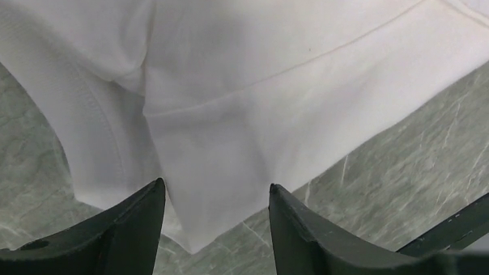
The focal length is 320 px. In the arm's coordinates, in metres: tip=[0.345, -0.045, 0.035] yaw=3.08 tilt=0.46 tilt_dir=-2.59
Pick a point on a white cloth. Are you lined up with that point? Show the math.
White cloth: pixel (270, 63)
Going straight down, the gripper lands at: (209, 177)
Error right in the picture ≈ 0.032 m
Error up in the picture ≈ 0.052 m
Picture right, in the arm's axes = (cos(yaw), sin(yaw)) = (cos(3.08), sin(3.08)) = (-0.998, 0.062)
Picture up, in the arm's axes = (-sin(yaw), cos(yaw)) = (-0.062, -0.998)
Move = error right × picture right + error up × picture up = 0.032 × (-0.998, 0.062) + 0.052 × (-0.062, -0.998) = (-0.035, -0.050) m
Goal = tip + move = (0.345, -0.045) + (-0.035, -0.050) = (0.310, -0.095) m
Length of the move = √((-0.035)² + (-0.050)²) = 0.061 m
Lined up (within 0.02 m)? 0.061 ≥ 0.02, so no
